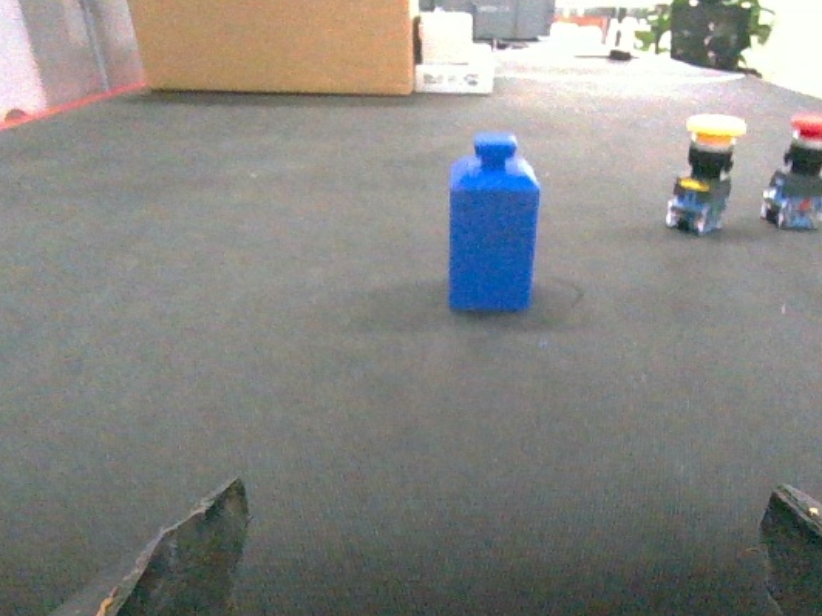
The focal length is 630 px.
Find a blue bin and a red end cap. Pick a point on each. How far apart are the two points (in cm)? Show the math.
Blue bin: at (492, 181), depth ≈ 32.2 cm
Red end cap: at (811, 125), depth ≈ 45.3 cm
Gap across the image ≈ 25.6 cm
Depth gap = 45.3 - 32.2 = 13.1 cm
Straight-line distance = sqrt(gap across the image^2 + depth gap^2) = sqrt(25.6^2 + 13.1^2) = 28.8 cm
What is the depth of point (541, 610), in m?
0.208
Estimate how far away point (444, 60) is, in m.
1.115
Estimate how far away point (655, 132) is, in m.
0.835
